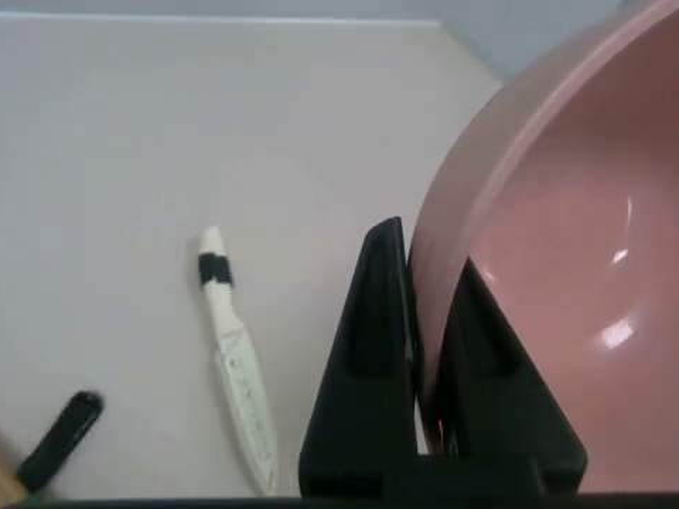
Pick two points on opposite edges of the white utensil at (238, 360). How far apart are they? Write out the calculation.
Real size ≈ 2.6 cm
Opposite edges: (216, 367), (256, 356)
Apparent size = √((256 - 216)² + (367 - 356)²) = 41 px
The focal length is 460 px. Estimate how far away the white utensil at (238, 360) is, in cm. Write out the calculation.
Distance from the camera = focal length × real size / apparent size = 460 × 2.6 / 41 = 29.2 cm
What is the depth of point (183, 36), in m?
0.533
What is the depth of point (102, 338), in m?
0.293
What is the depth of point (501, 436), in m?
0.065
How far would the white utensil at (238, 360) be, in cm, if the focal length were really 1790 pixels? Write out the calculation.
Distance from the camera = focal length × real size / apparent size = 1790 × 2.6 / 41 = 113.5 cm
